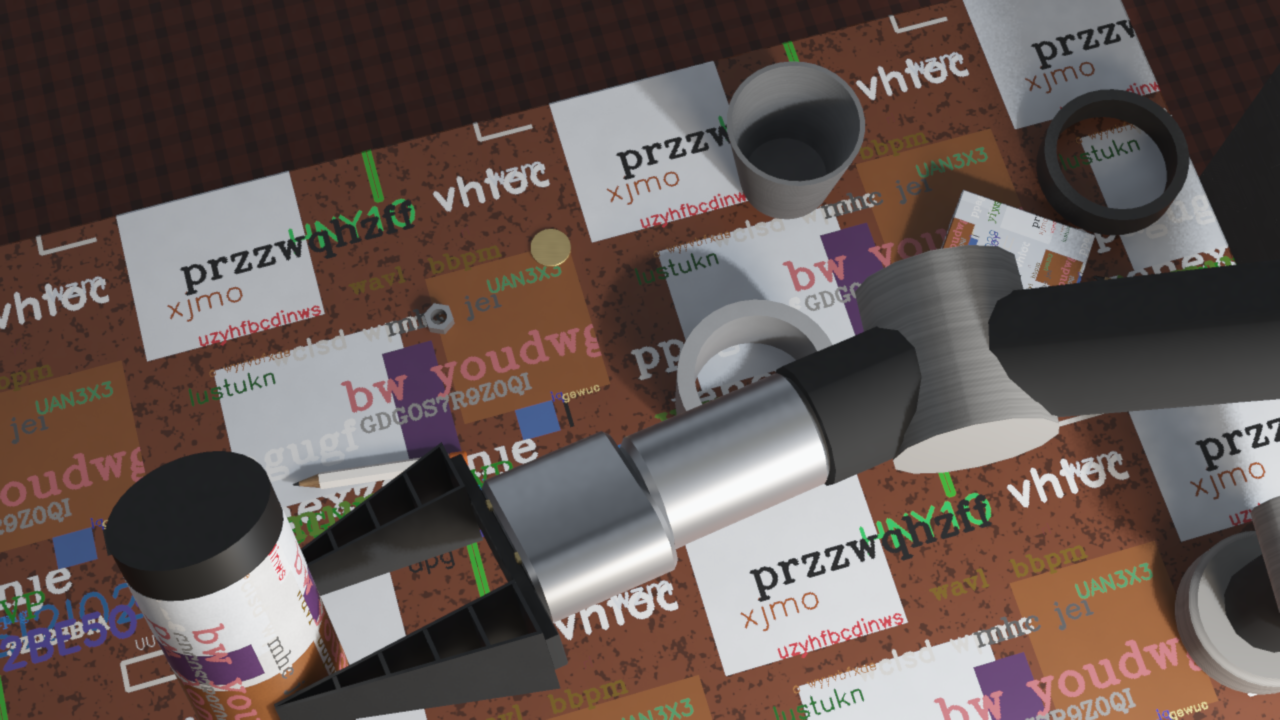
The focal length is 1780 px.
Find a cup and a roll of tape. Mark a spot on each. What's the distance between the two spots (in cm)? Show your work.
Cup: at (793, 136), depth ≈ 114.0 cm
Roll of tape: at (1134, 115), depth ≈ 114.2 cm
Gap in the image plane ≈ 21.9 cm
Depth gap = 114.2 − 114.0 = 0.2 cm
Distance = √(gap in the image plane² + depth gap²) = √(21.9² + 0.2²) = 21.9 cm
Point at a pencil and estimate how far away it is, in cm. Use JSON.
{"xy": [361, 474], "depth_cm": 106.1}
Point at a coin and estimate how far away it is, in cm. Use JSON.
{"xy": [550, 248], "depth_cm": 111.8}
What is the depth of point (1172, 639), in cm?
104.1
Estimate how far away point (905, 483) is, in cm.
107.1
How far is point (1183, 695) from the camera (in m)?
1.030
